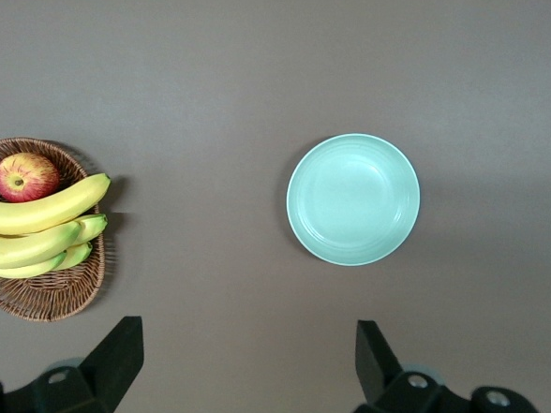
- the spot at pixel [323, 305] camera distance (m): 0.59
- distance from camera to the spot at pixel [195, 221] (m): 0.57
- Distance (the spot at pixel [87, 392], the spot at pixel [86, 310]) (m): 0.57
